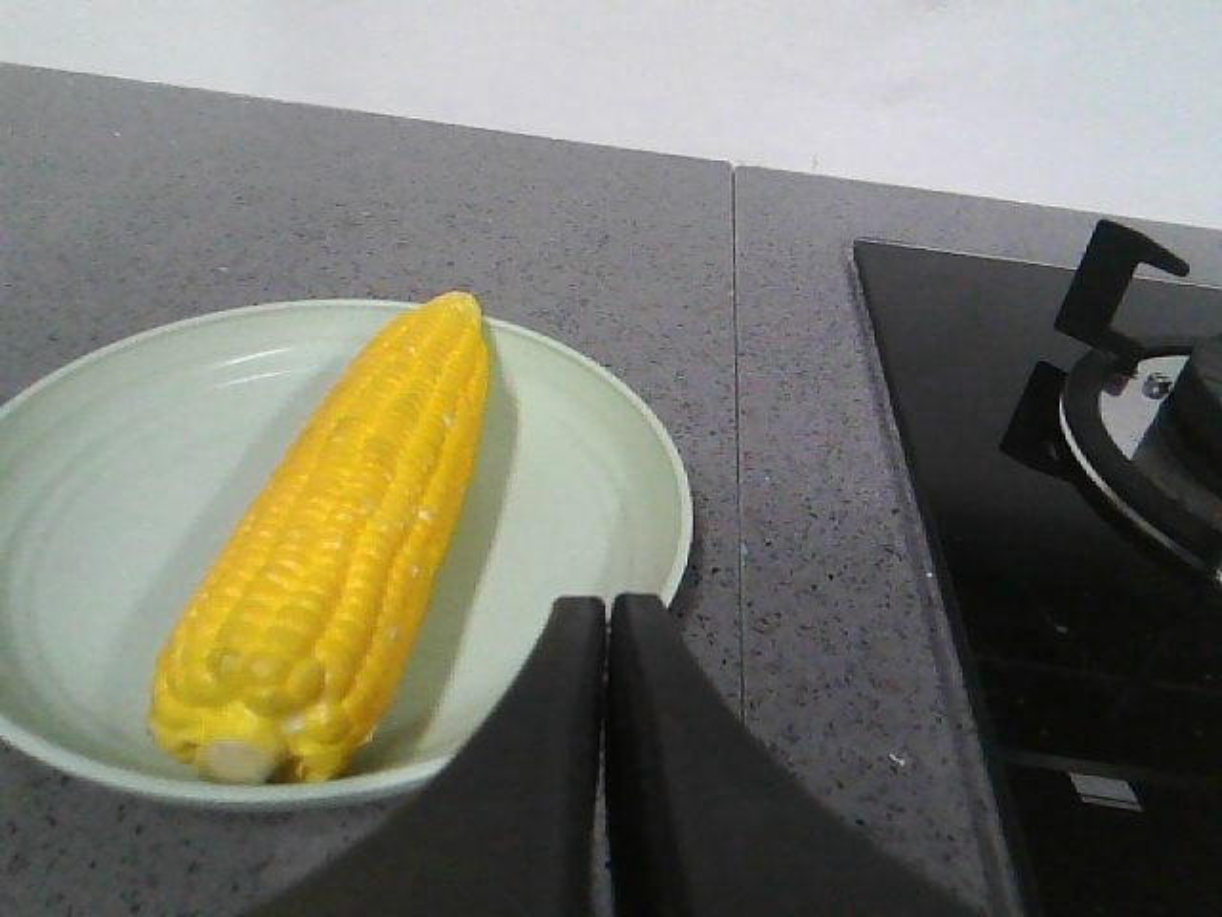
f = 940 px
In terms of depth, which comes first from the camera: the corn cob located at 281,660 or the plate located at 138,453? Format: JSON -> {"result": "corn cob"}
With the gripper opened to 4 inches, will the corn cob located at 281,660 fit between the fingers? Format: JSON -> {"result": true}
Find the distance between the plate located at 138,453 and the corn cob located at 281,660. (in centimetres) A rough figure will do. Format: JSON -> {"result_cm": 13}
